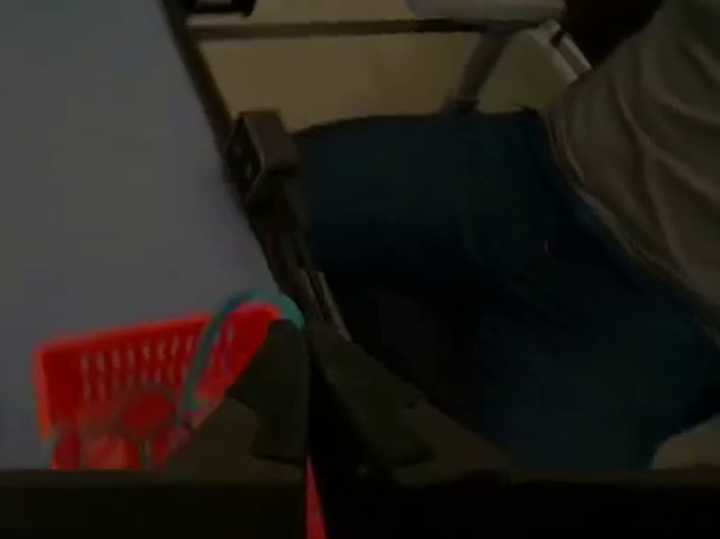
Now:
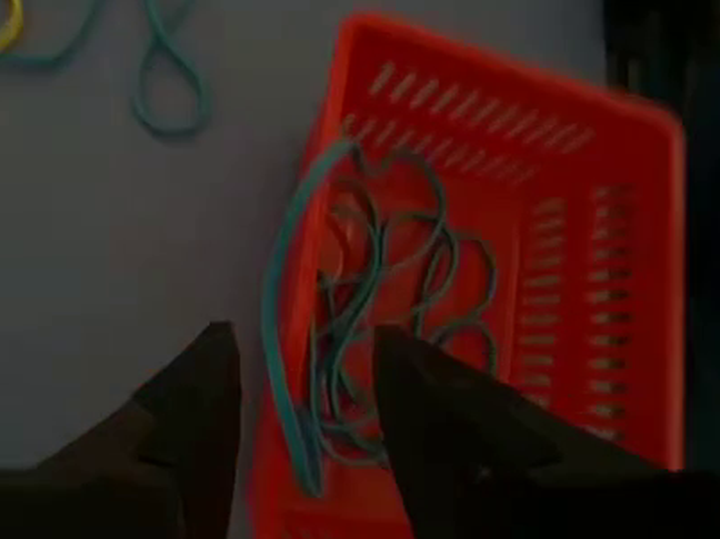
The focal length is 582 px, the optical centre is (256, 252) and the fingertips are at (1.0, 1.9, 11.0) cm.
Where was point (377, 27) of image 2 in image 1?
[55, 350]
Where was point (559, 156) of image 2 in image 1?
[229, 345]
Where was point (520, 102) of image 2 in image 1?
[177, 336]
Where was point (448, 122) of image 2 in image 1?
[146, 362]
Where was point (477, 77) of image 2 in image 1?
[139, 338]
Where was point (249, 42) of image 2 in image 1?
[8, 366]
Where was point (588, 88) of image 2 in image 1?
[213, 312]
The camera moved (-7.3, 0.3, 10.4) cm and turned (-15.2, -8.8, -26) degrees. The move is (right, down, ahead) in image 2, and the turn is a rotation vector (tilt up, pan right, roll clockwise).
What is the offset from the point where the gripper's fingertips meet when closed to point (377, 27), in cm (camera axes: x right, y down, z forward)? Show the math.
Match in image 1: (55, 350)
Lens distortion: small
Corrected for the turn = (55, 350) rotated by (15.2, 8.8, 26) degrees = (159, 123)
Parallax in x = 159 - 377 = -218 px
Pixels from centre = 159 - 256 = -97 px
Depth = (focal length × move right - pixels from centre × move ahead) / parallax = (582 × (-7.3) - (-97) × 10.4) / (-218) = (-4248.6 - (-1008.8)) / (-218) = -3239.8 / (-218) = 14.9 cm
Right of the camera = (x - centre x) × depth / focal length = (377 - 256) × 14.9 / 582 = 3.1 cm
Down from the camera = (y - centre y) × depth / focal length = (27 - 252) × 14.9 / 582 = -5.8 cm
From the fingertips = (right, down, depth) - fingertips = (3.1, -5.8, 14.9) - (1.0, 1.9, 11.0) = (2.1, -7.7, 3.9) cm
Between the fingers? no
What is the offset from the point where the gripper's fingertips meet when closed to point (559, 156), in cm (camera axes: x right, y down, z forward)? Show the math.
Match in image 1: (229, 345)
Lens distortion: small
Corrected for the turn = (229, 345) rotated by (15.2, 8.8, 26) degrees = (313, 193)
Parallax in x = 313 - 559 = -246 px
Pixels from centre = 313 - 256 = 57 px
Depth = (focal length × move right - pixels from centre × move ahead) / parallax = (582 × (-7.3) - 57 × 10.4) / (-246) = (-4248.6 - 592.8) / (-246) = -4841.4 / (-246) = 19.7 cm
Right of the camera = (x - centre x) × depth / focal length = (559 - 256) × 19.7 / 582 = 10.3 cm
Down from the camera = (y - centre y) × depth / focal length = (156 - 252) × 19.7 / 582 = -3.2 cm
From the fingertips = (right, down, depth) - fingertips = (10.3, -3.2, 19.7) - (1.0, 1.9, 11.0) = (9.3, -5.1, 8.7) cm
Between the fingers? no
